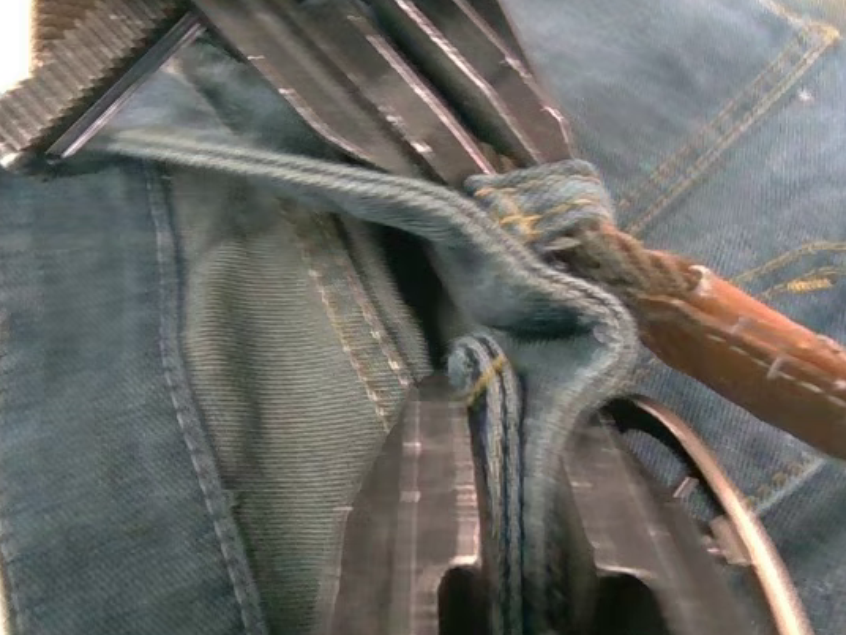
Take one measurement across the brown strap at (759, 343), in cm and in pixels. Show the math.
Physical span ≈ 1.3 cm
Endpoints: (728, 398), (777, 313)
Span in the image = √((777 - 728)² + (398 - 313)²) = 98 px
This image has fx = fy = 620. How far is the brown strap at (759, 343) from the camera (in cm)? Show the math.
Depth = focal length · physical span / span in the image = 620 · 1.3 / 98 = 8.2 cm
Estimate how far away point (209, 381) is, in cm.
11.9
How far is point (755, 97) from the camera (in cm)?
18.2
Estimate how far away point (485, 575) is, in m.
0.061
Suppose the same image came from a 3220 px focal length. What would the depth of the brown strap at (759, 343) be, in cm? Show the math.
Depth = focal length · physical span / span in the image = 3220 · 1.3 / 98 = 42.7 cm
